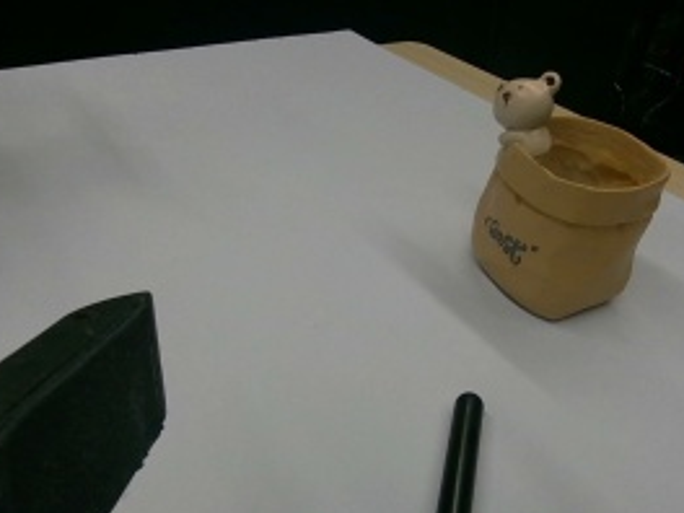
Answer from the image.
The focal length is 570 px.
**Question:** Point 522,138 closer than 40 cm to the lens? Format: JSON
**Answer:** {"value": true}

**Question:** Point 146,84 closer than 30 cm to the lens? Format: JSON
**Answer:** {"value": false}

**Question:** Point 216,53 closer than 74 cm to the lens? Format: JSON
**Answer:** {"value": true}

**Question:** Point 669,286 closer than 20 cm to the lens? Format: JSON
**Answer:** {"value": false}

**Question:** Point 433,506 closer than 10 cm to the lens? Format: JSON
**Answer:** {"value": false}

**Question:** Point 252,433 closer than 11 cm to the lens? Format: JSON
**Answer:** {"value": false}

